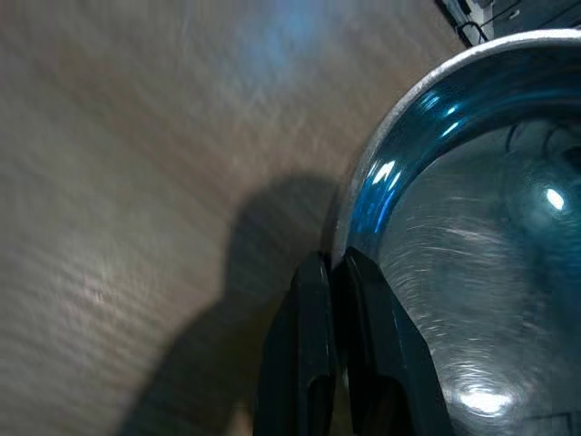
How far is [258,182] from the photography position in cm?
16.2

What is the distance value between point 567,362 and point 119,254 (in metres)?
0.16

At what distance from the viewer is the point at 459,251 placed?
13.6 centimetres

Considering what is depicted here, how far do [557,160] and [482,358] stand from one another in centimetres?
8.2

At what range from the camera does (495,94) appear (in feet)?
0.41

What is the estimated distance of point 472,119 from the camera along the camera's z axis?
131mm

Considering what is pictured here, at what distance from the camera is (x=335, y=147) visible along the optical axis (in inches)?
8.31

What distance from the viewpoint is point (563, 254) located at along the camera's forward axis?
0.14 m

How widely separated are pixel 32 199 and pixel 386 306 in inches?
3.91

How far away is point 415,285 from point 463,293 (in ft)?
0.07

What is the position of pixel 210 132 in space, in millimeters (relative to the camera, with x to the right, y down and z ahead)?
(-34, -36, 154)

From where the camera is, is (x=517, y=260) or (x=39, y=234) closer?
(x=39, y=234)

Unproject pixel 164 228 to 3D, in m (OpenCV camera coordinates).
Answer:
(-0.042, 0.004, 0.123)

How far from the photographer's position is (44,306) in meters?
0.10

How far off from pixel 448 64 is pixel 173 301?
0.11m

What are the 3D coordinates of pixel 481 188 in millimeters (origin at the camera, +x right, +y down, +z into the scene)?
(75, -11, 142)

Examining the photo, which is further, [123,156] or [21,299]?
[123,156]

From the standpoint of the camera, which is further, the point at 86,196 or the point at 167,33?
the point at 167,33

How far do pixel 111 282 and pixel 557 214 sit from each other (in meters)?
0.17

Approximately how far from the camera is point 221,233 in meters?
0.14

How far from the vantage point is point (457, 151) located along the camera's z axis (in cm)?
13.7
